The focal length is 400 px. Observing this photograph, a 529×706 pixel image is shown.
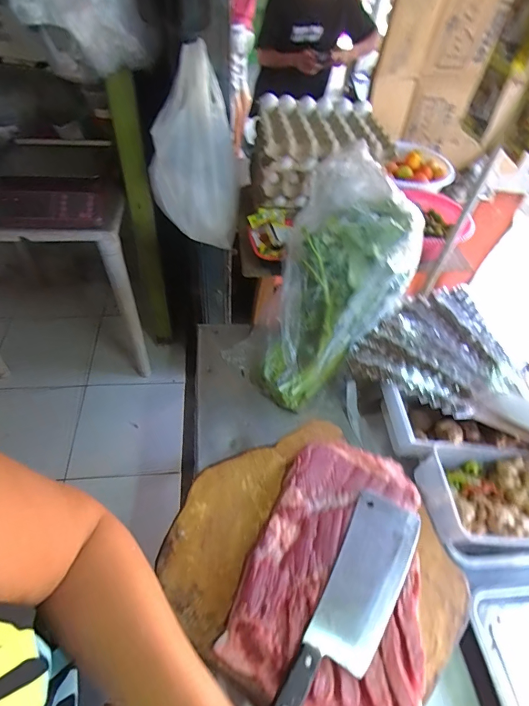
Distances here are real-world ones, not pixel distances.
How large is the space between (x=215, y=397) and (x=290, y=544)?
0.384 m

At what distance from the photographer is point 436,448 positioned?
677mm

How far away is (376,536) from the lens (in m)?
0.577

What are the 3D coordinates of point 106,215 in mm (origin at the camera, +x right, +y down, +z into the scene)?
(-443, -384, 1124)

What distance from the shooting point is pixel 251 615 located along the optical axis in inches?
20.00

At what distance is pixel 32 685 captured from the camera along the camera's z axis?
0.737 ft

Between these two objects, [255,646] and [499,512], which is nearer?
[255,646]

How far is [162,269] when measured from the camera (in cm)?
145.4

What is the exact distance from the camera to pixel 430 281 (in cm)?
95.6

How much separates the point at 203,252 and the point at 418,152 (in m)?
0.692

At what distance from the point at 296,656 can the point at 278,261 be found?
2.271 feet

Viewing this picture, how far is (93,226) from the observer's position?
111.9cm

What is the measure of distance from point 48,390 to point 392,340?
1380mm

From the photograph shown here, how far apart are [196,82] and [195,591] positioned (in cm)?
94.3

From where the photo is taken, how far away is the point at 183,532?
1.962 ft

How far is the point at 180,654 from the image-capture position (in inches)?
11.08

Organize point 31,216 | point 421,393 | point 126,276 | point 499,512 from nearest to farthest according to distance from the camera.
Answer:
1. point 499,512
2. point 421,393
3. point 31,216
4. point 126,276

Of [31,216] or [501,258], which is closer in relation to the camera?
[31,216]

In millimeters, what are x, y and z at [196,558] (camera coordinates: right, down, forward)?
(-98, 296, 578)

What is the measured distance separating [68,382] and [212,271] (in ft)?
2.510

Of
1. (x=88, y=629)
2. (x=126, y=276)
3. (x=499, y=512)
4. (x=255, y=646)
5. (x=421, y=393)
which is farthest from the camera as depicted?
(x=126, y=276)

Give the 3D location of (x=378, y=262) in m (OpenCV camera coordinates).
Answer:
(0.225, -0.178, 0.788)

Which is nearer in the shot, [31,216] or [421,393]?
[421,393]
